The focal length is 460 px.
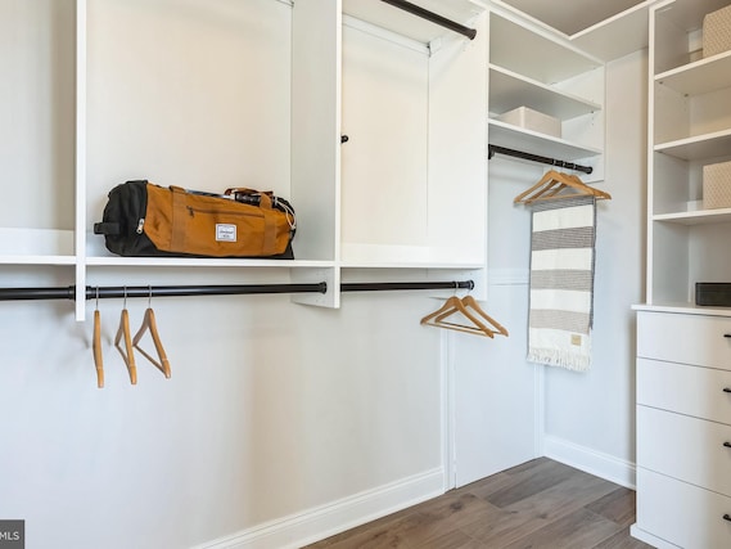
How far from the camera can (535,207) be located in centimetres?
254

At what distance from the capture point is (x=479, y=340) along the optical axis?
8.03 ft

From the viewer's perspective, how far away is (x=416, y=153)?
2.19m

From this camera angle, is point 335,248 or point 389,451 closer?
point 335,248

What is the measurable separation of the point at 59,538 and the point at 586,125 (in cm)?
299

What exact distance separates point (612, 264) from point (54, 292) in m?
2.52

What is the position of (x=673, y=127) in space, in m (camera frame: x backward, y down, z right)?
(-2.10, -0.65, 1.37)

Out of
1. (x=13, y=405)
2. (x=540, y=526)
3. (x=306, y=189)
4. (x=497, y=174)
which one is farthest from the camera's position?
(x=497, y=174)

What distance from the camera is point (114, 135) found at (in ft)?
4.77

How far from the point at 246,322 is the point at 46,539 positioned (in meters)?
0.89

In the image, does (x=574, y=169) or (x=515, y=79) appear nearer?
(x=515, y=79)

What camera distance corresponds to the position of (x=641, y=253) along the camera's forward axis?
2384 millimetres

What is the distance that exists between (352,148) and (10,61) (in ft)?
3.94

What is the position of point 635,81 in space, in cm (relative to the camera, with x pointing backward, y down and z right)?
(-239, -98, 137)

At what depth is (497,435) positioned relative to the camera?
254 centimetres

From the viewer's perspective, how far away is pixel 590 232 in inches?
89.4

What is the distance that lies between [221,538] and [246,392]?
536 millimetres

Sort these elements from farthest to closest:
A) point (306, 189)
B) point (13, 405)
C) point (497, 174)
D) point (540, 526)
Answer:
point (497, 174)
point (540, 526)
point (306, 189)
point (13, 405)

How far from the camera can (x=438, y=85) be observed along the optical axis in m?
2.15

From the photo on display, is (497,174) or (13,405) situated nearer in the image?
(13,405)

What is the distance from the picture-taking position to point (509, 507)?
2200 millimetres

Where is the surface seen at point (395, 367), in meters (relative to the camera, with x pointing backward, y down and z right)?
(-2.14, 0.43, 0.14)

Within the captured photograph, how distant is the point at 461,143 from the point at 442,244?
1.50 feet
